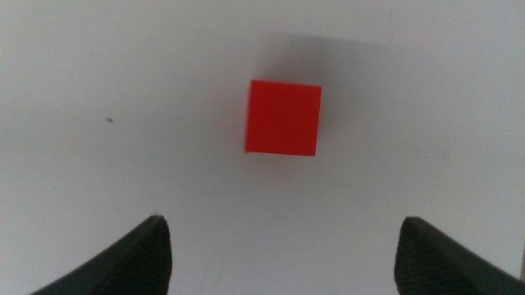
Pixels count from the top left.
Query: How far is the fingertip position from the red cube in inches? Just the number.
Result: 5.6
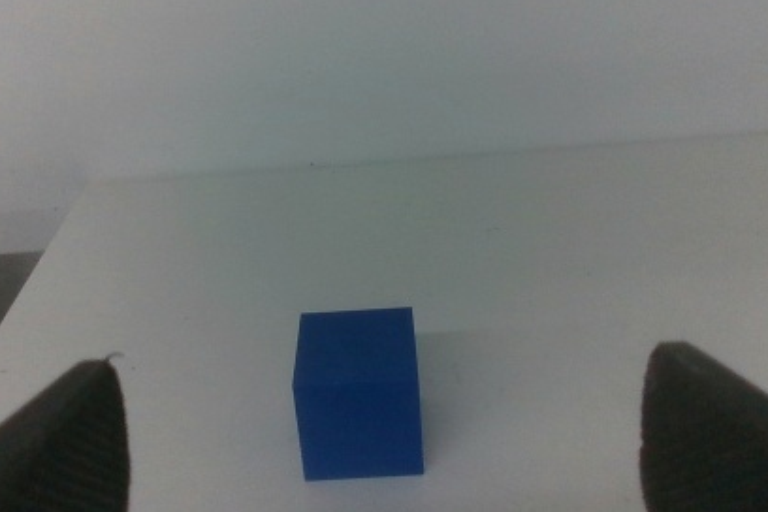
Query: How far is the fingertip position from the blue cube in inches? Just the number.
Result: 8.8
